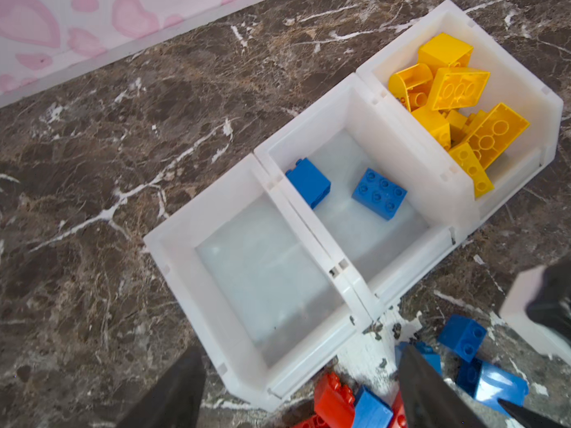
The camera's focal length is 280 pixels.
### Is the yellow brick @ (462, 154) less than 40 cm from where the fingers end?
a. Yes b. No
a. Yes

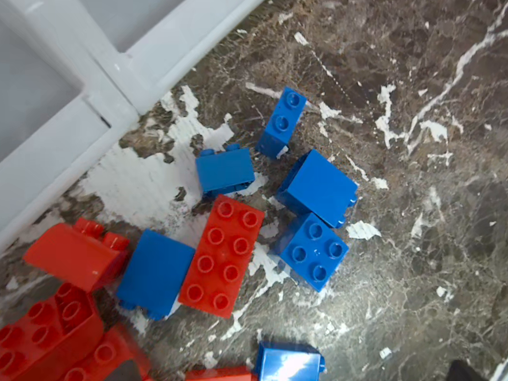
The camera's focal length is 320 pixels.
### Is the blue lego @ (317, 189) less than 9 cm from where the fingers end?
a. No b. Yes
a. No

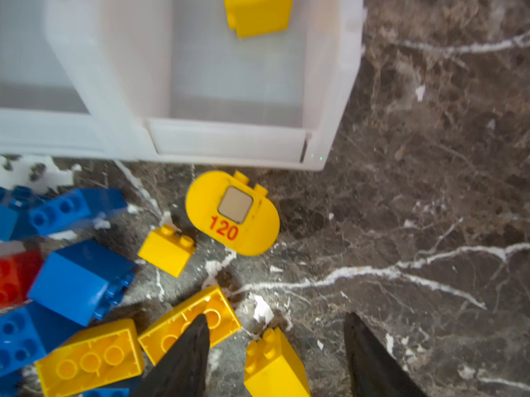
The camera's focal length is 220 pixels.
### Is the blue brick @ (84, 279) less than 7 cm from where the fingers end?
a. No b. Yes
a. No

